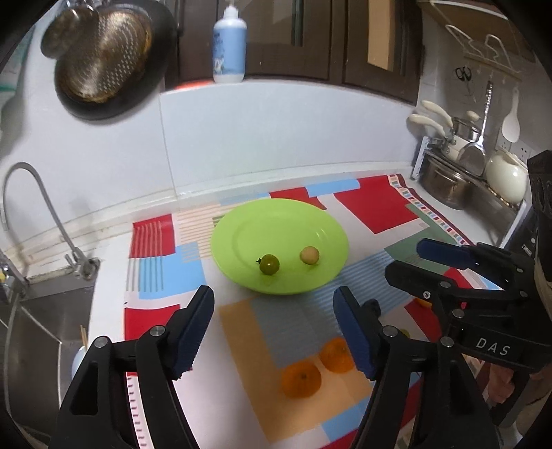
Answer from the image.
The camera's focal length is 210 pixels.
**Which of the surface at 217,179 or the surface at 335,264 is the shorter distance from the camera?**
the surface at 335,264

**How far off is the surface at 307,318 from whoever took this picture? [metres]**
roughly 0.25 m

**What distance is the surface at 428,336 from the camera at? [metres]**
roughly 0.21 m

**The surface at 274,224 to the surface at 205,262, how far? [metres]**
roughly 0.14 m

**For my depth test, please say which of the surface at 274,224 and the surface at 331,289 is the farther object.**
the surface at 274,224

